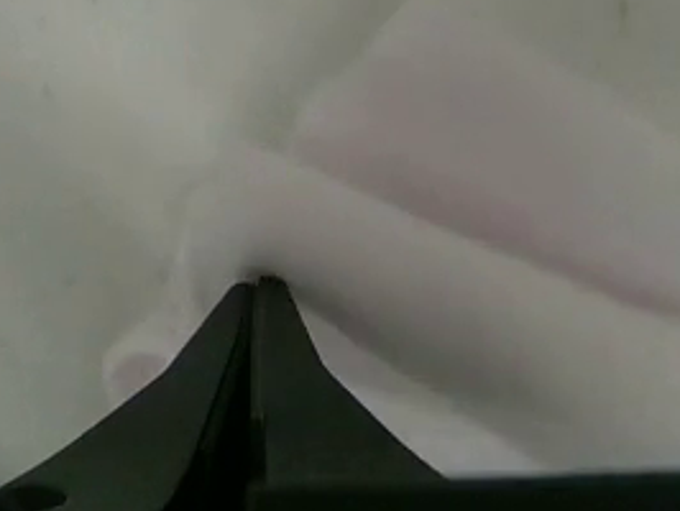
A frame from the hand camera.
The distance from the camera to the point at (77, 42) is 21.9 centimeters.
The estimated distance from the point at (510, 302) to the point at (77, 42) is 11.0 centimeters.
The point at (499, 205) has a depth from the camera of 18.2 centimeters.
